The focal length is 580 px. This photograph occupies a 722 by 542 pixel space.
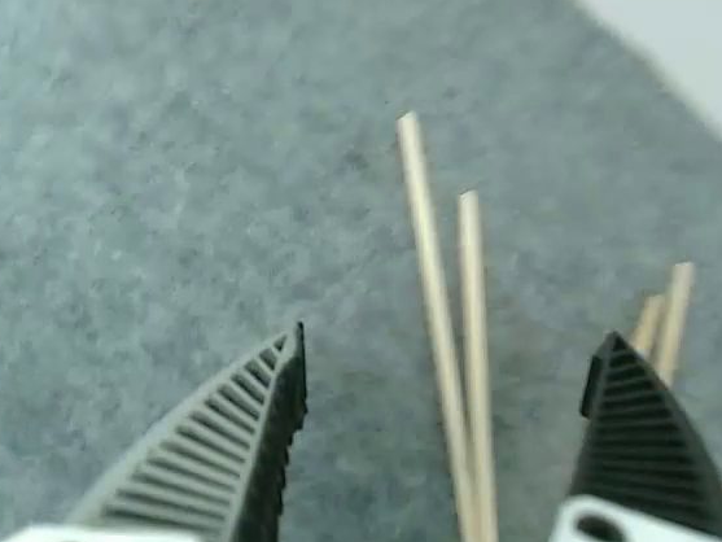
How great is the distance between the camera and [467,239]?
0.239 meters

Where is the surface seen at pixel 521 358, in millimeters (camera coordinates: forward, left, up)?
(229, -63, -34)

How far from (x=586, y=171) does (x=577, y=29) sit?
0.094m

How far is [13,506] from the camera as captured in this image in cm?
15.8

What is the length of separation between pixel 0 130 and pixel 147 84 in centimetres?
5.1

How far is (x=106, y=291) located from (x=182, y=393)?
0.131ft

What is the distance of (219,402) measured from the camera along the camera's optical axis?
0.335 ft

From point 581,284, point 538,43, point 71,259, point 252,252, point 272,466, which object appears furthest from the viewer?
point 538,43

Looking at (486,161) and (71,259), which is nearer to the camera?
(71,259)

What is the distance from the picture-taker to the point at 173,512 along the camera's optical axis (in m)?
0.080

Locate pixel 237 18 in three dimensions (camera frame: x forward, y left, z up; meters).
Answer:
(0.244, 0.051, 0.104)

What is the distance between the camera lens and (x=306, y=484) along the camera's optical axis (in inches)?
7.23

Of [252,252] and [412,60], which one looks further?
[412,60]

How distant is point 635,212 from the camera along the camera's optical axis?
28.2 centimetres

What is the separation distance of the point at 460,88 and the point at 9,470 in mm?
228

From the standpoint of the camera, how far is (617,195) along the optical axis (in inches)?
11.10

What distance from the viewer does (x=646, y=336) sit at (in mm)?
251
